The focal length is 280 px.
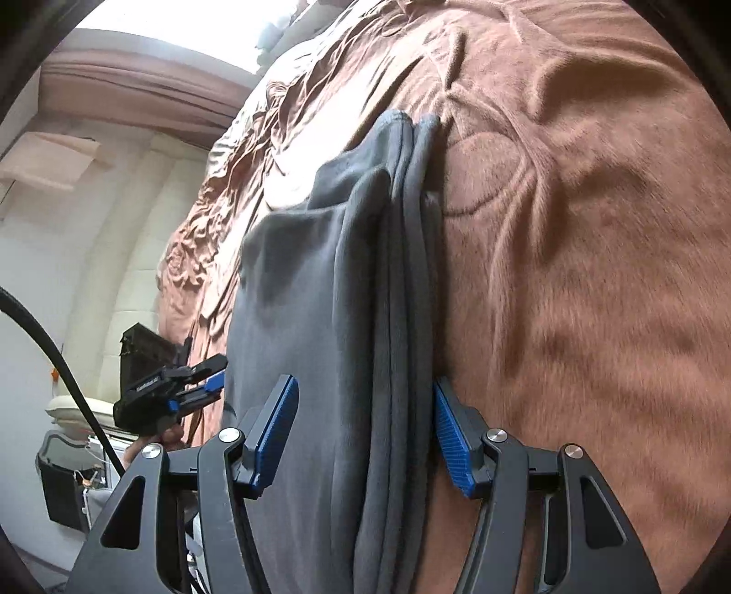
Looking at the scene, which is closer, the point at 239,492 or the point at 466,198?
the point at 239,492

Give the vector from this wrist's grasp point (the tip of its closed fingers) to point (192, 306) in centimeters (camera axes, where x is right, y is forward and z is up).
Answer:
(-54.6, 67.3, 3.2)

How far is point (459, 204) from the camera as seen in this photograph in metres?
0.126

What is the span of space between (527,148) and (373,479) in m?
0.151

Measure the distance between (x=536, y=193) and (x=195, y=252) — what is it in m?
1.017

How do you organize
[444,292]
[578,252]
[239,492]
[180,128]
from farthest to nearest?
[180,128], [444,292], [578,252], [239,492]

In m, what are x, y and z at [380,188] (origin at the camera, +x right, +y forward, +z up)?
(0.007, 0.119, 0.050)

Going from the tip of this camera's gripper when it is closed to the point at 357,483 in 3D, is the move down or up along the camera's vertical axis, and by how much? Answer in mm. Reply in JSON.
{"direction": "down", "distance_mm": 33}

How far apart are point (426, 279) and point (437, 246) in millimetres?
22

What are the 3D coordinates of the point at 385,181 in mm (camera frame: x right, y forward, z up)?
(9, 120, 55)

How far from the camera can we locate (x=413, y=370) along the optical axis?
107 mm

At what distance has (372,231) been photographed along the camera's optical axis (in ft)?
0.388

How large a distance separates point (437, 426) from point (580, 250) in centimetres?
8.4

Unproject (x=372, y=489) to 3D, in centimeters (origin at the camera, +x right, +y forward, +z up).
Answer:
(0.3, 9.2, -6.8)

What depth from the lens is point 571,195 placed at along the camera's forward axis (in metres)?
0.084

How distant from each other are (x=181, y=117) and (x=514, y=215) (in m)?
1.783

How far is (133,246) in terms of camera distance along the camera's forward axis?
1.112 m

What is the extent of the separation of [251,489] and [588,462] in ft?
0.305

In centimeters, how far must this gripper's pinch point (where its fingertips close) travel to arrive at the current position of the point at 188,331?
85.4

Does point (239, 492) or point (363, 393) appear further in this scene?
point (363, 393)

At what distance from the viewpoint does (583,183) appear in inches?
3.11

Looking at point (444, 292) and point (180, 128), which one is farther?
point (180, 128)

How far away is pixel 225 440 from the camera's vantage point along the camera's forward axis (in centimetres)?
7.2

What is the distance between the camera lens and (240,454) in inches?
2.83

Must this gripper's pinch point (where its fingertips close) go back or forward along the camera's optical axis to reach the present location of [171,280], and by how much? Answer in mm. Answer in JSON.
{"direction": "forward", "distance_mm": 728}

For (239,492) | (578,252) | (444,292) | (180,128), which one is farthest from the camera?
(180,128)

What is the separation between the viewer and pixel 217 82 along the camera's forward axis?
3.433 feet
